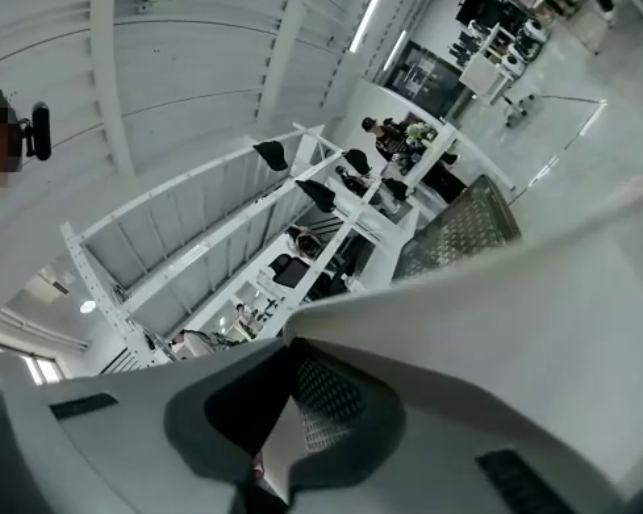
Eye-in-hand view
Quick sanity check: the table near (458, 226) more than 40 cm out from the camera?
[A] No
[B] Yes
B
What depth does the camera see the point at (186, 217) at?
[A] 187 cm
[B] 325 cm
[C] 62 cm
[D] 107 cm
D
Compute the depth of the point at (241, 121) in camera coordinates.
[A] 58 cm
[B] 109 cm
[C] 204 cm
C
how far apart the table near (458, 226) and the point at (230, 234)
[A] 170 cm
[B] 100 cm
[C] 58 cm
B
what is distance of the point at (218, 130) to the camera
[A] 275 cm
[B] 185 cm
B
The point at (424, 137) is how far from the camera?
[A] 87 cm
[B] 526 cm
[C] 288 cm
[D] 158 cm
D
